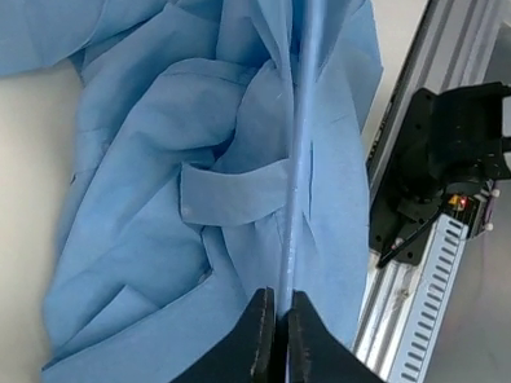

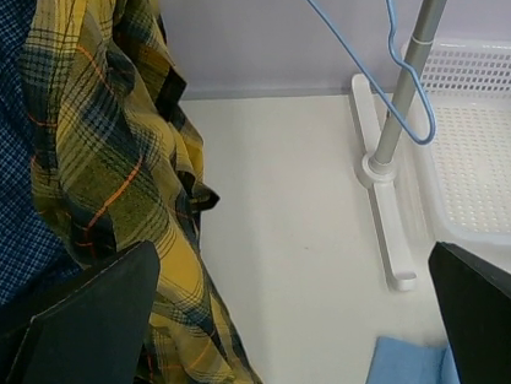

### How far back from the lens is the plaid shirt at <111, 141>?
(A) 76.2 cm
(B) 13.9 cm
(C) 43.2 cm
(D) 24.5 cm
D

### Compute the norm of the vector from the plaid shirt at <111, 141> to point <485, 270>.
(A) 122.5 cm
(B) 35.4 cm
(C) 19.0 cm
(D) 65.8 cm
C

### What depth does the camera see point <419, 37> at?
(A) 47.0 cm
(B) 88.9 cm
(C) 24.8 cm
A

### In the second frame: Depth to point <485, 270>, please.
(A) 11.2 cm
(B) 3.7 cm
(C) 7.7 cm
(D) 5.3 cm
A

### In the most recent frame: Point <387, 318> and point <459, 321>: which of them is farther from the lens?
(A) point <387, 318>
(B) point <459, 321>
A

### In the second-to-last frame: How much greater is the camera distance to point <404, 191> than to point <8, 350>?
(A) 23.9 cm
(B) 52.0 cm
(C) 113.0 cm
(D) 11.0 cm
D

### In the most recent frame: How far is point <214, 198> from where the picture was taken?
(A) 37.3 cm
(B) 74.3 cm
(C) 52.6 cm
C

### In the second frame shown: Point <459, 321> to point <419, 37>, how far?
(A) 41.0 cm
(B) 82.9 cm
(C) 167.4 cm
A

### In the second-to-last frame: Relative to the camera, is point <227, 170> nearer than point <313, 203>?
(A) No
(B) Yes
A

